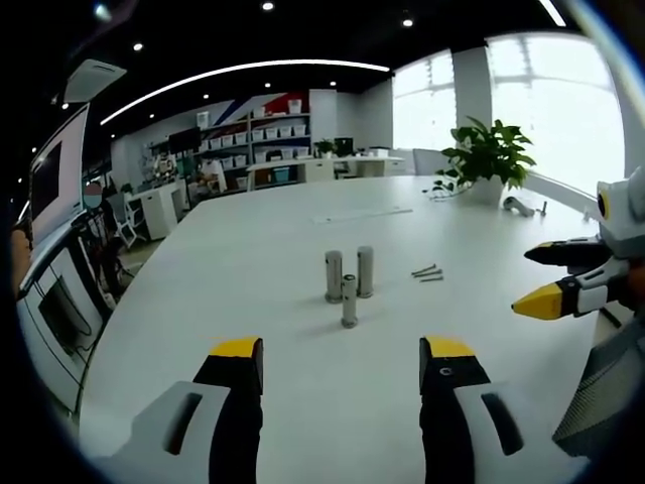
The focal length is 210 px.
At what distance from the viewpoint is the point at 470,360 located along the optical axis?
0.075m

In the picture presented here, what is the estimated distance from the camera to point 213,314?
236mm

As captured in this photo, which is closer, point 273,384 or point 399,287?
point 273,384

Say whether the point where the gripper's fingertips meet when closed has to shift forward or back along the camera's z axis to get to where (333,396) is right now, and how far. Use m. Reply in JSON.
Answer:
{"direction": "forward", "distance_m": 0.033}

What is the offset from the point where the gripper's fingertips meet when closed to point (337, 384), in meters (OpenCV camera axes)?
(-0.003, 0.062, 0.044)

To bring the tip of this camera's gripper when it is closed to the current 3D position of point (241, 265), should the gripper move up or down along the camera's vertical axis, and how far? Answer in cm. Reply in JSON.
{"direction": "up", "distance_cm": 2.6}

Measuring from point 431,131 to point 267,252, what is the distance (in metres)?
3.800

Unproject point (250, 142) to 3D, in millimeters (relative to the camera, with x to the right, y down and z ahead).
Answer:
(-2009, -2442, 4276)

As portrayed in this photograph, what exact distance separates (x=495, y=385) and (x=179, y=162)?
13.759ft

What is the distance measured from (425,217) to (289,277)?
413 millimetres

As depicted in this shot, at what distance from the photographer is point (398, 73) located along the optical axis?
3379mm

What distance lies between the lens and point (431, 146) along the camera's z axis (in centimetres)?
316.3

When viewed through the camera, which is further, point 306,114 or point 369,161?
point 306,114

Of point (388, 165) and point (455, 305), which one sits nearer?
point (455, 305)

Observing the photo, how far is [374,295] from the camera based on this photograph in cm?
27.1

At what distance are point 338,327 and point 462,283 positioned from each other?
197mm

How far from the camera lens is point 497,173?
1.920 feet

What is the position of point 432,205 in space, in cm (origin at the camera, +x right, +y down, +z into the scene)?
(32.5, -14.2, 66.0)

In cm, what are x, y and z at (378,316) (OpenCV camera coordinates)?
(4.9, 8.0, 23.7)

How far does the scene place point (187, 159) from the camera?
2.940 m

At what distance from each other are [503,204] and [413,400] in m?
0.874

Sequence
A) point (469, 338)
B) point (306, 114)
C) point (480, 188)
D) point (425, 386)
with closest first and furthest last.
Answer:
point (425, 386) < point (469, 338) < point (480, 188) < point (306, 114)

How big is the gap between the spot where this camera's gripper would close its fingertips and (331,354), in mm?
89

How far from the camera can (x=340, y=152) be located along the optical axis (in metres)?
3.483

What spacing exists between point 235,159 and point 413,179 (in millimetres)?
4566

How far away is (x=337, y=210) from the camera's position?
2.017 feet

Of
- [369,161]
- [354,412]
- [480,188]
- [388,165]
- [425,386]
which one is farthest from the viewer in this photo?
[369,161]
